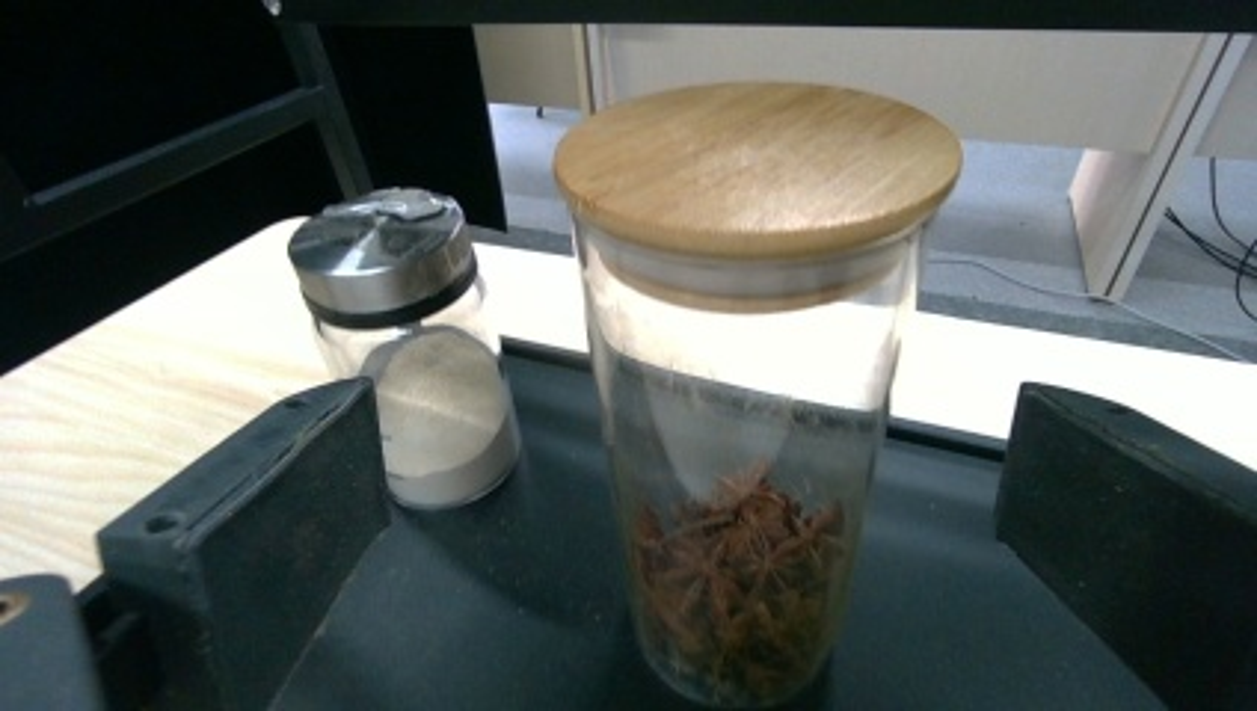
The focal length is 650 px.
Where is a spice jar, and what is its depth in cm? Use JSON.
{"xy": [380, 256], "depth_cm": 19.0}
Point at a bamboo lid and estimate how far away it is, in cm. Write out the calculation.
Pixel: (727, 170)
Opposite edges: (555, 171), (956, 171)
Size in pixels = 956 − 555 = 401 px
Physical size ≈ 6.2 cm
Depth = focal length × physical size ÷ size in pixels = 650 × 6.2 ÷ 401 = 10.0 cm
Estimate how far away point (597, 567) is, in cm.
22.6
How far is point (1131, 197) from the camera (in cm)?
130.2
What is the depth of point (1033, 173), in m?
1.928
